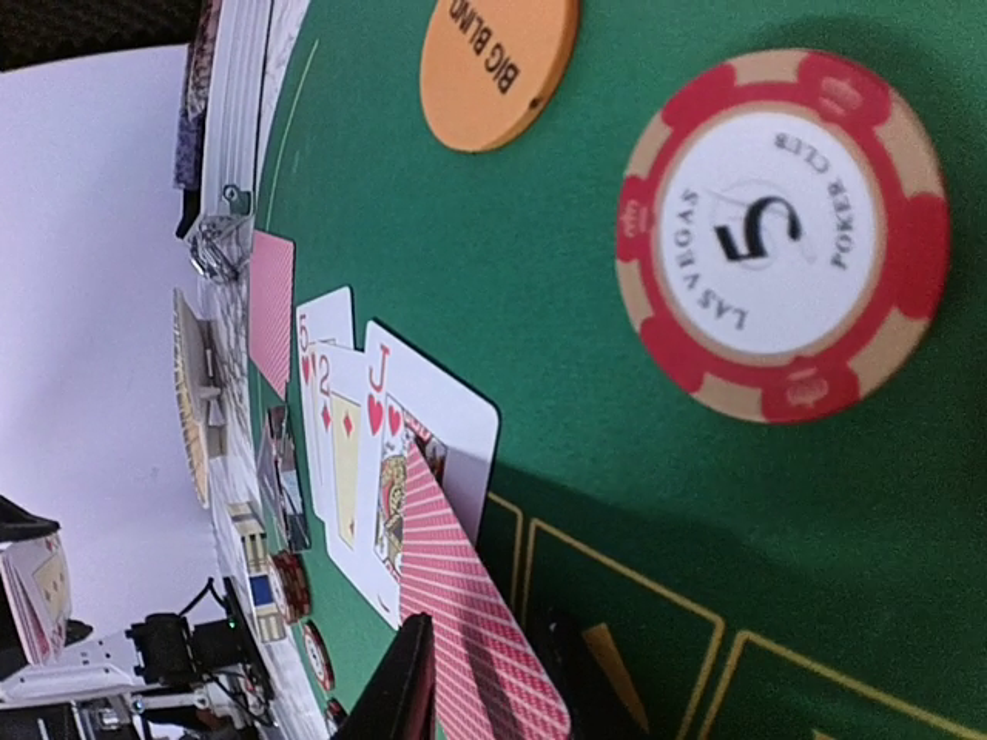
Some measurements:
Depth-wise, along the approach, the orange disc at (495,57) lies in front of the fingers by 2 in.
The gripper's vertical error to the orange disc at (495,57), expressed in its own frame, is 4 in up.
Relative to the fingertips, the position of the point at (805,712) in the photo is lower.
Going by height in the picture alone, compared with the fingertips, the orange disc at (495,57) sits higher.
